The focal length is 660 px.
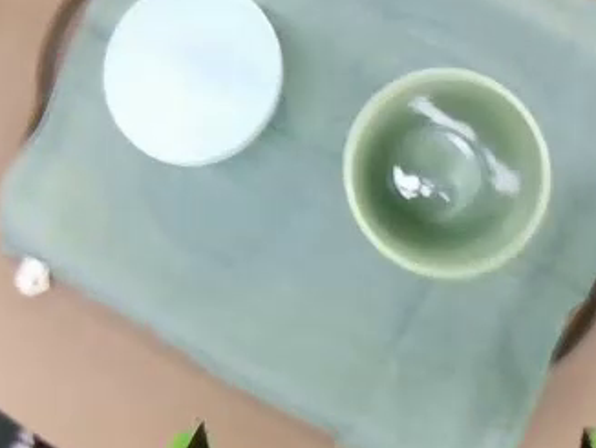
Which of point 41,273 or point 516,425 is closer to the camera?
point 516,425

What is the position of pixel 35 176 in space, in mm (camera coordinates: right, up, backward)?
(-192, 36, -460)

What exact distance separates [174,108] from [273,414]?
0.226 meters

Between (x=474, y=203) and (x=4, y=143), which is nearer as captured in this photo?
(x=474, y=203)

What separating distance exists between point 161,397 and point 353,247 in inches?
7.33

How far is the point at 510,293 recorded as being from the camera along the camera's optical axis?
42.5 cm

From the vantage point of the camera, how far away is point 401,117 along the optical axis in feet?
1.098

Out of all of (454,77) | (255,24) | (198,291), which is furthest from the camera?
(198,291)

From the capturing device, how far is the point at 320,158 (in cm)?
44.0

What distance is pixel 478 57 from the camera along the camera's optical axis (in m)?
0.417

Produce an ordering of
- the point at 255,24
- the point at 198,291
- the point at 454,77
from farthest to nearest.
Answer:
the point at 198,291, the point at 255,24, the point at 454,77

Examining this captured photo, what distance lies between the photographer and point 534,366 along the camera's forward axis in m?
0.411

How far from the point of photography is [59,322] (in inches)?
19.35

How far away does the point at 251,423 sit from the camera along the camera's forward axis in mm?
473

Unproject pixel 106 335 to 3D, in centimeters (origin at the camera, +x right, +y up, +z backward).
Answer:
(-14.6, -8.2, -48.6)

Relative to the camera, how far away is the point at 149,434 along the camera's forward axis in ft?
1.601

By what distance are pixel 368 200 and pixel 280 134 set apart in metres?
0.143

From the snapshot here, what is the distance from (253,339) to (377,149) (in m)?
0.173

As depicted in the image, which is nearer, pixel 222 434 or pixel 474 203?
pixel 474 203

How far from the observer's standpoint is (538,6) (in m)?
0.407

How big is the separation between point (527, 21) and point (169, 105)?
0.777ft

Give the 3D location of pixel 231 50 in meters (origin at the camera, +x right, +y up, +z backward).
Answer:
(-0.042, 0.107, -0.398)

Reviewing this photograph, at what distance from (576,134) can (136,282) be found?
0.318 m
